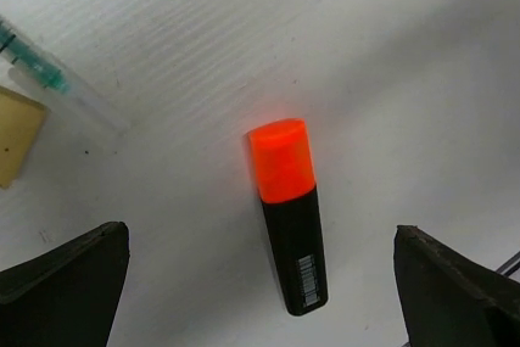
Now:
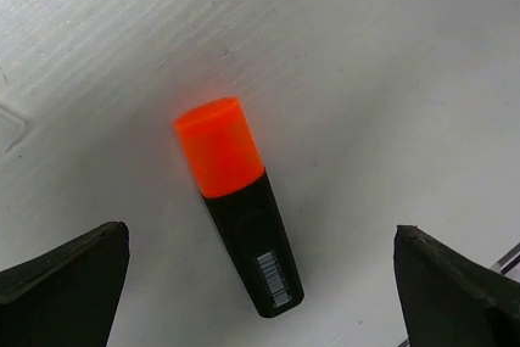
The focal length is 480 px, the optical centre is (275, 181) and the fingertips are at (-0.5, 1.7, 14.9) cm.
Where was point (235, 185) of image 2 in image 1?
[290, 195]
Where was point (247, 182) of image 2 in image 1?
[300, 193]
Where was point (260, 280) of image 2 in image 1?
[296, 280]
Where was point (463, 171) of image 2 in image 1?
[464, 200]
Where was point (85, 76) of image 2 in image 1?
[183, 87]
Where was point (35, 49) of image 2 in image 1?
[147, 61]
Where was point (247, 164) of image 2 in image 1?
[303, 179]
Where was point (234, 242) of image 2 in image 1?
[280, 245]
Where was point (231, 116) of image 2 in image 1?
[298, 136]
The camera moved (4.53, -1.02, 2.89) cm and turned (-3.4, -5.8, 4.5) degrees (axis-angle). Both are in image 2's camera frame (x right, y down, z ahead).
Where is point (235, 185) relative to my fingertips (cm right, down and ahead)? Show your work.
Same point in image 1: (290, 195)
Lens distortion: small
Corrected for the turn = (290, 195) rotated by (3.4, 5.8, -4.5) degrees = (339, 163)
Shift in x = 339 − 235 = 104 px
Pixels from centre = 339 − 275 = 64 px
Depth = (focal length × move right − pixels from centre × move ahead) ÷ shift = (480 × 4.53 − 64 × 2.89) ÷ 104 = (2174.4 − 184.96) ÷ 104 = 1989.44 ÷ 104 = 19.1 cm
Right of the camera = (x − centre x) × depth ÷ focal length = (235 − 275) × 19.1 ÷ 480 = -1.6 cm
Down from the camera = (y − centre y) × depth ÷ focal length = (185 − 181) × 19.1 ÷ 480 = 0.2 cm
From the fingertips = (right, down, depth) − fingertips = (-1.6, 0.2, 19.1) − (-0.5, 1.7, 14.9) = (-1.1, -1.5, 4.2) cm
Between the fingers? no
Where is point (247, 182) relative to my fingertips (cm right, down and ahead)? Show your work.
Same point in image 1: (300, 193)
Lens distortion: small
Corrected for the turn = (300, 193) rotated by (3.4, 5.8, -4.5) degrees = (349, 161)
Shift in x = 349 − 247 = 102 px
Pixels from centre = 349 − 275 = 74 px
Depth = (focal length × move right − pixels from centre × move ahead) ÷ shift = (480 × 4.53 − 74 × 2.89) ÷ 102 = (2174.4 − 213.86) ÷ 102 = 1960.54 ÷ 102 = 19.2 cm
Right of the camera = (x − centre x) × depth ÷ focal length = (247 − 275) × 19.2 ÷ 480 = -1.1 cm
Down from the camera = (y − centre y) × depth ÷ focal length = (182 − 181) × 19.2 ÷ 480 = 0.0 cm
From the fingertips = (right, down, depth) − fingertips = (-1.1, 0.0, 19.2) − (-0.5, 1.7, 14.9) = (-0.6, -1.7, 4.3) cm
Between the fingers? no
